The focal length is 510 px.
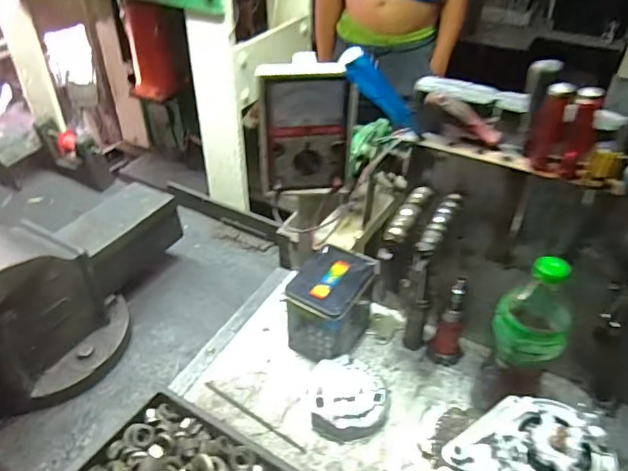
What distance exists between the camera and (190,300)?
0.950m

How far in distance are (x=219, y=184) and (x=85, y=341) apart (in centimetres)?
50.2

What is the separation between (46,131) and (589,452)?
1194 millimetres

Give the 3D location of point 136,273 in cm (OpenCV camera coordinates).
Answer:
(-31.6, 6.7, 90.3)

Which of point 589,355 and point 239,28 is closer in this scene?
point 589,355

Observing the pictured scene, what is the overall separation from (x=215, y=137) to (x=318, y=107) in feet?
1.789

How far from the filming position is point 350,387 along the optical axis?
0.717 m

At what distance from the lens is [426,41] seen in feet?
5.750

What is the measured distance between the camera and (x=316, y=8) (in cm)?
177.1

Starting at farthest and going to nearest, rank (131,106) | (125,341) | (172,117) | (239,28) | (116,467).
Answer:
(131,106)
(172,117)
(239,28)
(125,341)
(116,467)

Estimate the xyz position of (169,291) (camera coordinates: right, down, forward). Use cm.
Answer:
(-27.2, 10.4, 95.6)

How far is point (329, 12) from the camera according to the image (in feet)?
5.868

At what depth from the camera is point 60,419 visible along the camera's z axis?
0.752 m

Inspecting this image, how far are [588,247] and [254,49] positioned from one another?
2.341ft

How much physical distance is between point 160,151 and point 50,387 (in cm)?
96.7

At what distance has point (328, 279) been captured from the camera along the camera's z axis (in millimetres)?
754

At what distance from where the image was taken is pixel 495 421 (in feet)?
1.896

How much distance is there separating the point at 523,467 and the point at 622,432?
248mm

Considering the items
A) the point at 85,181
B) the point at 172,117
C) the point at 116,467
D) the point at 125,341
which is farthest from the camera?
the point at 172,117

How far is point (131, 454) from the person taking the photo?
1.957 ft

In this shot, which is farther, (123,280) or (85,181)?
(85,181)

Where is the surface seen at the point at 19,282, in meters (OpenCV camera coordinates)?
(-0.384, 0.062, 0.658)

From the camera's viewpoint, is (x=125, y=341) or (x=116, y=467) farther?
(x=125, y=341)
